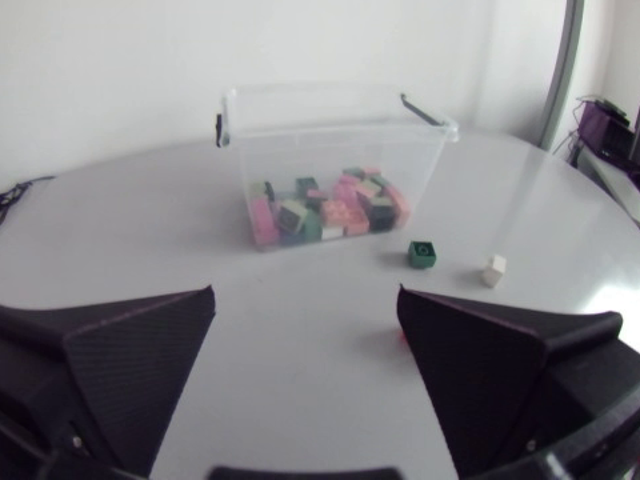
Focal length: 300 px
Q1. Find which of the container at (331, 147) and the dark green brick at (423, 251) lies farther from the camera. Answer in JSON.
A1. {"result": "dark green brick"}

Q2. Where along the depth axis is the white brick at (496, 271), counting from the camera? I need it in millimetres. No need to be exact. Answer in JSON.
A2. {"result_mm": 359}

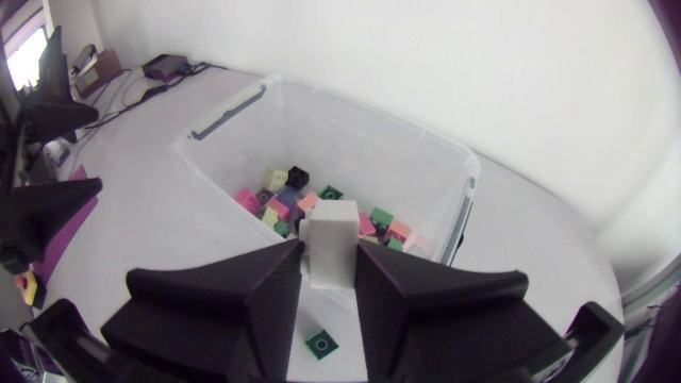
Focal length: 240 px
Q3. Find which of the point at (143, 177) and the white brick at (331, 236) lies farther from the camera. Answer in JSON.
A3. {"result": "point at (143, 177)"}

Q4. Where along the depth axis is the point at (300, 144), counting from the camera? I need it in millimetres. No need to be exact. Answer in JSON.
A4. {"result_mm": 359}

